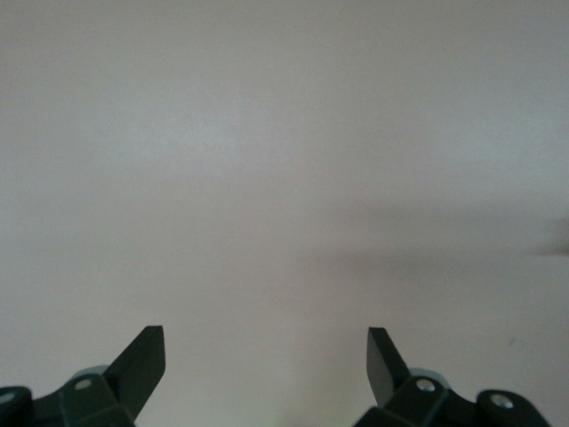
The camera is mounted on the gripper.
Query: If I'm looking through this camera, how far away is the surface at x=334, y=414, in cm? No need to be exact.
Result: ~69 centimeters.
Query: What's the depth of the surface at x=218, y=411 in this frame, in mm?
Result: ~704 millimeters.
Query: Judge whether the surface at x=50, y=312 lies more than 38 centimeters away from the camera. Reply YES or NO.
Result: YES.
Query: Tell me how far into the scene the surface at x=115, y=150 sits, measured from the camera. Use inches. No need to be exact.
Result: ~25 inches.
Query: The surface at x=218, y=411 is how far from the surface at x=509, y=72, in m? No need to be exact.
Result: ~0.84 meters.
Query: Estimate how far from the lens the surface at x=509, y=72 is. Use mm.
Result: ~578 millimeters.
